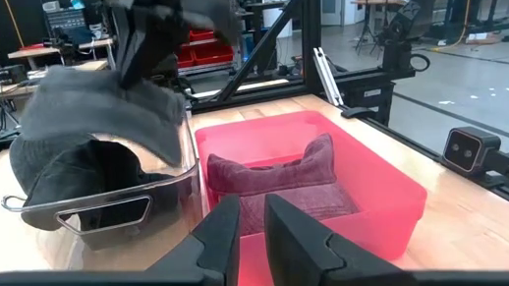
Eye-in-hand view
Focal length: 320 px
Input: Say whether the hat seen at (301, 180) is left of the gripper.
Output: nope
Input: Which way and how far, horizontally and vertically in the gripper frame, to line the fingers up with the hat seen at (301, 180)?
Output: 84 millimeters right, 108 millimeters down
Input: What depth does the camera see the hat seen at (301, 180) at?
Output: 392 millimeters
